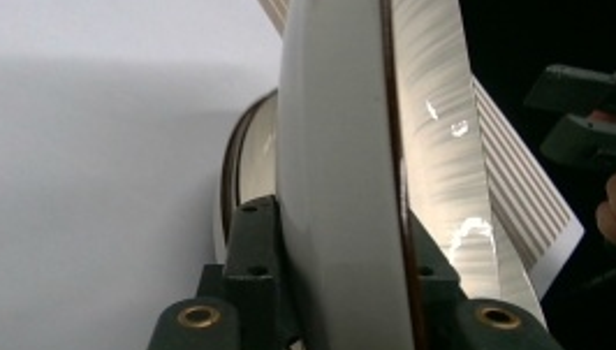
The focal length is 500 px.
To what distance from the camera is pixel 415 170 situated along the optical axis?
205 mm

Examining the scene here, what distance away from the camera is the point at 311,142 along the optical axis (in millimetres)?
72

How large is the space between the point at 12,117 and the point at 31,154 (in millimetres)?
15

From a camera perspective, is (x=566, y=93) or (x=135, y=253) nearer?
(x=135, y=253)

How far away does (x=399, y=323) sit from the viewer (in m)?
0.067

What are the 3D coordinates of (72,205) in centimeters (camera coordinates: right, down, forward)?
(-7.7, 1.0, 15.7)

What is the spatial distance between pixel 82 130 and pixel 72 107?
10 millimetres

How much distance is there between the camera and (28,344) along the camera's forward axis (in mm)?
125

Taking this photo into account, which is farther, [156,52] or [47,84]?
[156,52]

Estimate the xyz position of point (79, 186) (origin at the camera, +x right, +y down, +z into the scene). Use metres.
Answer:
(-0.077, 0.004, 0.162)

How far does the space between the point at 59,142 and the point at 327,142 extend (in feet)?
0.425

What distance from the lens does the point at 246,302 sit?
7.5cm

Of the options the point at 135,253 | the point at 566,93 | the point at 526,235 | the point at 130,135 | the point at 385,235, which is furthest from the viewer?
the point at 526,235

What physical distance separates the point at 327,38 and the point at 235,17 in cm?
23.2

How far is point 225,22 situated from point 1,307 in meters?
0.199

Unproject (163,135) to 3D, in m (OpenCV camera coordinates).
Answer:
(-0.059, -0.016, 0.202)

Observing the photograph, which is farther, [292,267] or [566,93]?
[566,93]

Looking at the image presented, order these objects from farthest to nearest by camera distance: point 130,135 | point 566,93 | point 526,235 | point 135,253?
point 526,235
point 566,93
point 130,135
point 135,253

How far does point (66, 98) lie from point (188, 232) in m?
0.066

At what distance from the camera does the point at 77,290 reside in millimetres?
142

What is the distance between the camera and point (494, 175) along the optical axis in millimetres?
425

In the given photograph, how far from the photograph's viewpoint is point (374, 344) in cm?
6.8

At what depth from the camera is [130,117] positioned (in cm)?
19.6
